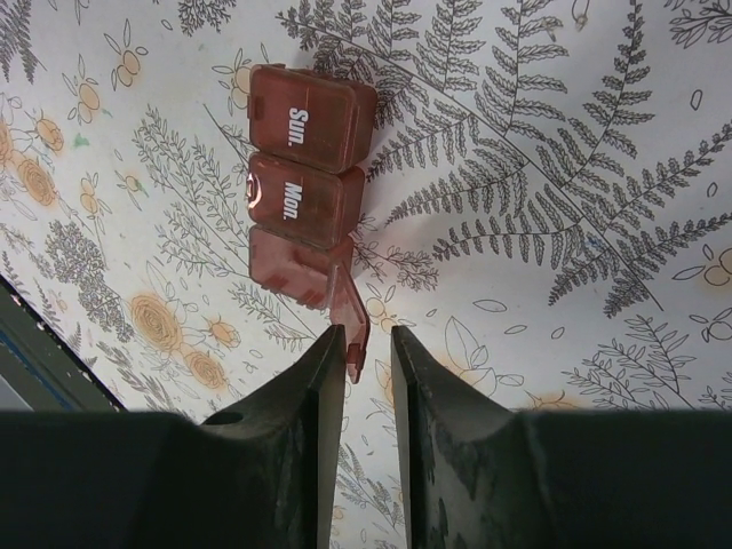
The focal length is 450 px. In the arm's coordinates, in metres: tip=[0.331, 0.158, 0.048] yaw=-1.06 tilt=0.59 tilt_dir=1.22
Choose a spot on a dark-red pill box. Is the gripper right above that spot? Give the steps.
Dark-red pill box: at (307, 172)
Where the gripper would land: (365, 337)
Gap right in the picture ≈ -0.029 m
Gap up in the picture ≈ 0.049 m
Picture right, in the arm's axes = (cos(yaw), sin(yaw)) = (cos(-1.06), sin(-1.06)) = (0.489, -0.872)
Picture up, in the arm's axes = (-sin(yaw), cos(yaw)) = (0.872, 0.489)
Move = gap right × picture right + gap up × picture up = -0.029 × (0.489, -0.872) + 0.049 × (0.872, 0.489) = (0.029, 0.049) m
New position = tip + move = (0.331, 0.158) + (0.029, 0.049) = (0.360, 0.207) m
Distance to move = √(0.029² + 0.049²) = 0.057 m
Lined up (within 0.02 m)? 0.057 ≥ 0.02, so no
